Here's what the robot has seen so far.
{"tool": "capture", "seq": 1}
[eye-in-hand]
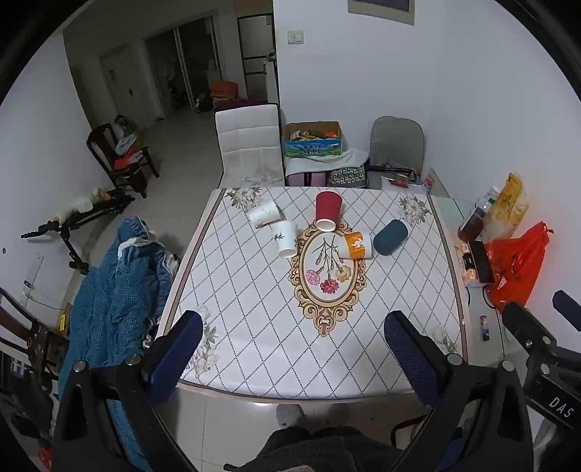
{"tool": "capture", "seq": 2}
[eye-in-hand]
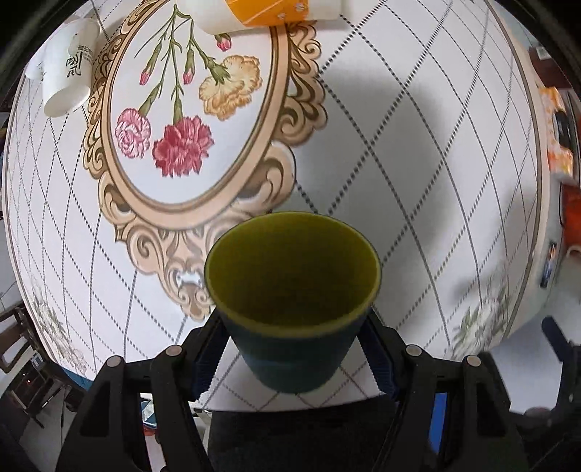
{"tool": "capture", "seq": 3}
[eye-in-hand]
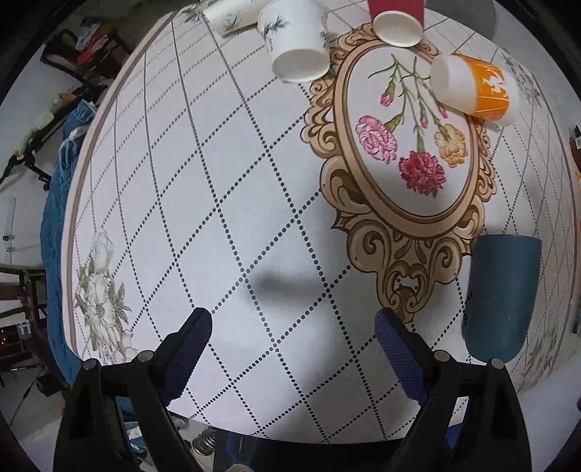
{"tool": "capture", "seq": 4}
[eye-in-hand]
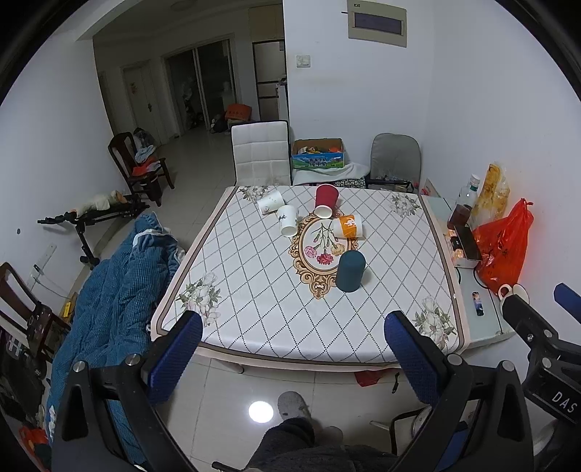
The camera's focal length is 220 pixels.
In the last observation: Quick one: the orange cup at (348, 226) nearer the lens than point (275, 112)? Yes
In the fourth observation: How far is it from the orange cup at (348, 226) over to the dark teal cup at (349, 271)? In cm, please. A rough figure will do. 19 cm
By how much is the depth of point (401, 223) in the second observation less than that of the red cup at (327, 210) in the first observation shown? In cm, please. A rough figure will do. 52 cm
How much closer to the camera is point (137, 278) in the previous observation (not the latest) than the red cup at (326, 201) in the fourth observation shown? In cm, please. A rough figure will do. 58 cm
